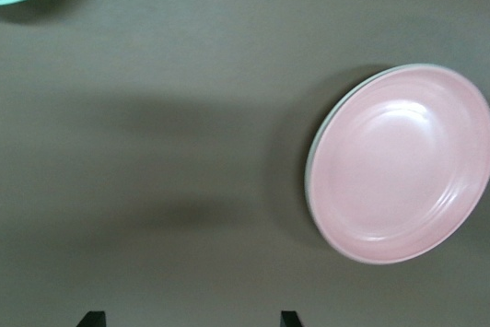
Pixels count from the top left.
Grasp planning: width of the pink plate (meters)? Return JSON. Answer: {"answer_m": 0.200}
